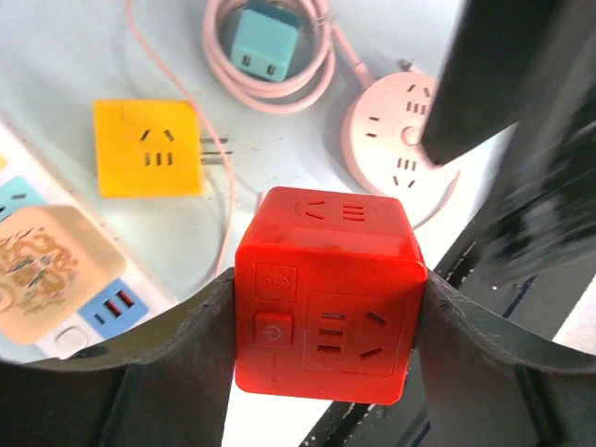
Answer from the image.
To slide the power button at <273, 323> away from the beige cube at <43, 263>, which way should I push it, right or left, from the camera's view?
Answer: Right.
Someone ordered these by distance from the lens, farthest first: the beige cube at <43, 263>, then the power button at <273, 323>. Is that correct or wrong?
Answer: Correct.
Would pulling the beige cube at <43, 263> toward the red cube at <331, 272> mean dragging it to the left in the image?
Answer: No.
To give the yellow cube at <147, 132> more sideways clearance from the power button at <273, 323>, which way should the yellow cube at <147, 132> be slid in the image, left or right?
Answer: Left.
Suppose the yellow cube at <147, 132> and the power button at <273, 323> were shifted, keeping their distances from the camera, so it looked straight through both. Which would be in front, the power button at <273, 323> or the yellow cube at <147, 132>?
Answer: The power button.
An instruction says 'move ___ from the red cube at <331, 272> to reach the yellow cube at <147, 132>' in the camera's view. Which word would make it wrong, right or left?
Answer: Right.
